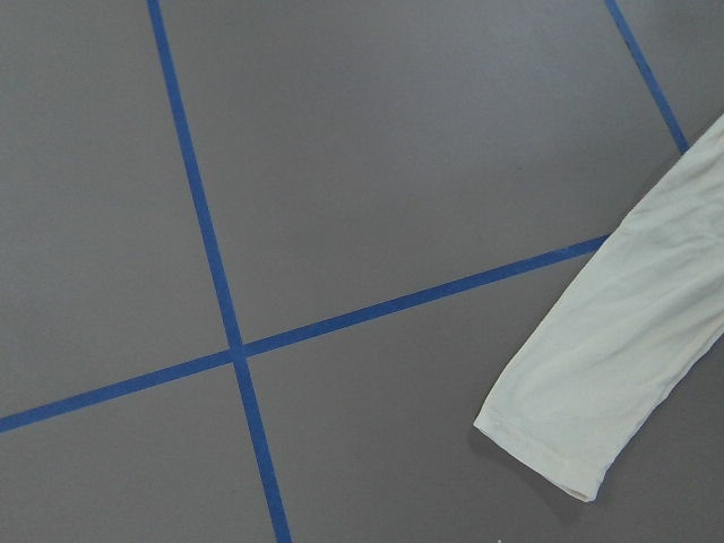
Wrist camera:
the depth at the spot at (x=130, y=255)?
40.5 centimeters
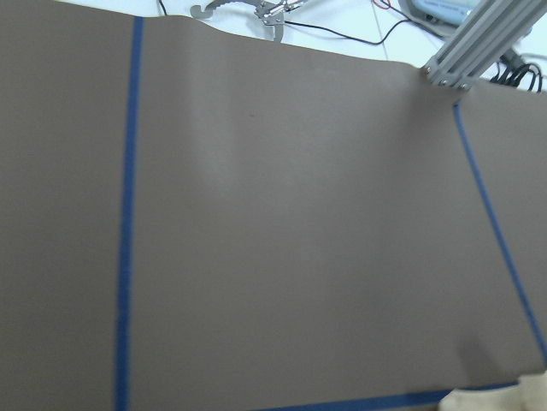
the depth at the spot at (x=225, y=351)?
33.4 centimeters
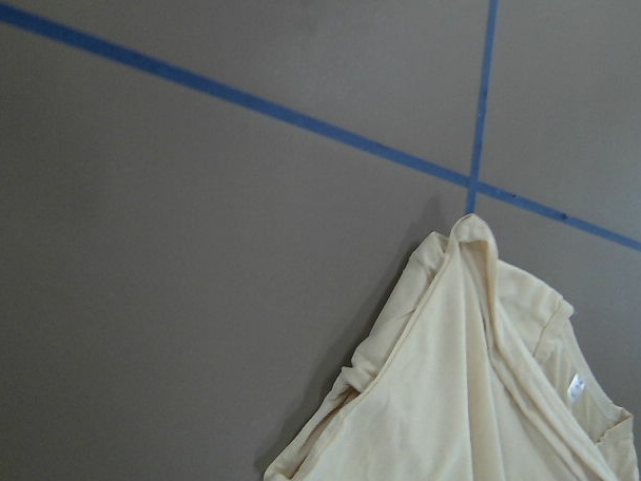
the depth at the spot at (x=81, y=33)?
24.4 centimeters
